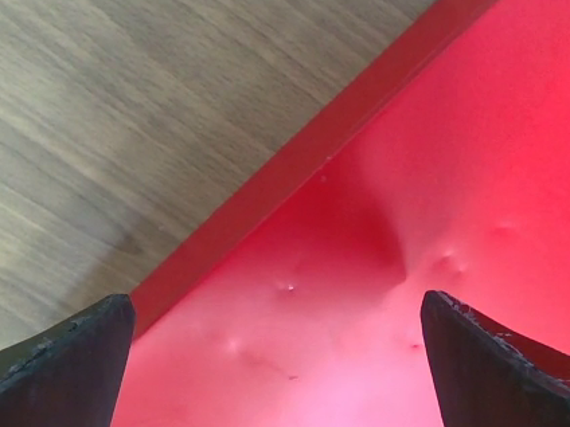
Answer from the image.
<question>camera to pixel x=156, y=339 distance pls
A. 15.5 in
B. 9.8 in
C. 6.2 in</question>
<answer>C. 6.2 in</answer>
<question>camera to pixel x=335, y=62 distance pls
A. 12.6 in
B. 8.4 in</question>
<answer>B. 8.4 in</answer>
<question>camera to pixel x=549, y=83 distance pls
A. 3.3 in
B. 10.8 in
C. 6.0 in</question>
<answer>C. 6.0 in</answer>
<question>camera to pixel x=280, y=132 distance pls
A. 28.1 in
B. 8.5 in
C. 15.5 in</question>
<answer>B. 8.5 in</answer>
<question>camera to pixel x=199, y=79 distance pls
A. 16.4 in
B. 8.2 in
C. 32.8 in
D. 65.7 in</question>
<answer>B. 8.2 in</answer>
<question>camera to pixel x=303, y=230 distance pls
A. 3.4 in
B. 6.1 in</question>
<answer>B. 6.1 in</answer>
